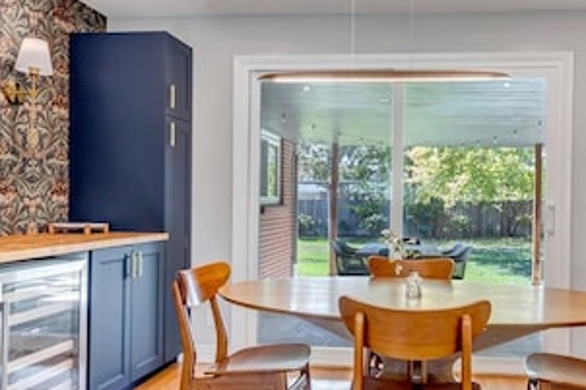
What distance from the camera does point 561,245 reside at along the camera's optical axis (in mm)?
3575

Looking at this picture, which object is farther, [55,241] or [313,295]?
[55,241]

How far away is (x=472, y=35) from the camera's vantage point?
3.76m

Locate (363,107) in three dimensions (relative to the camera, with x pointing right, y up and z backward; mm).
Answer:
(529, 625, -4063)

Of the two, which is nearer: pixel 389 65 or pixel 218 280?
pixel 218 280

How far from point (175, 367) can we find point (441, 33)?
295cm

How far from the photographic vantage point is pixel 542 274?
144 inches

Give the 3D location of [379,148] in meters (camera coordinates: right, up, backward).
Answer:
(0.64, 0.33, -4.02)

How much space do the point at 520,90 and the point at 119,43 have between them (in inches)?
106

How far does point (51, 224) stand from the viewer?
377cm

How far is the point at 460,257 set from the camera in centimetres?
392

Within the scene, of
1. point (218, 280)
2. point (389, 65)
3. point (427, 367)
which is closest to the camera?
point (427, 367)

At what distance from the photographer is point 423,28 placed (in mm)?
3838

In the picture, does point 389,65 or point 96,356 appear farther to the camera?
point 389,65

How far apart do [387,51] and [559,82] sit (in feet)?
3.88

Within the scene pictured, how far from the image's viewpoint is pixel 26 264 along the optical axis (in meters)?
2.63

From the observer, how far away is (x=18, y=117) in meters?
3.53

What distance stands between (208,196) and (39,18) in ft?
4.93

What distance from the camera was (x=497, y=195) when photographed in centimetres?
385

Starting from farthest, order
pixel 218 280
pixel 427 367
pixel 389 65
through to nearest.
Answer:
pixel 389 65
pixel 218 280
pixel 427 367

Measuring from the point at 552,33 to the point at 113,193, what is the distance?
10.1 feet

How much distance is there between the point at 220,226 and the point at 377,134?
51.0 inches

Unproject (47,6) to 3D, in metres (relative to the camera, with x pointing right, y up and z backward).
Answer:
(-1.48, 1.16, -3.76)
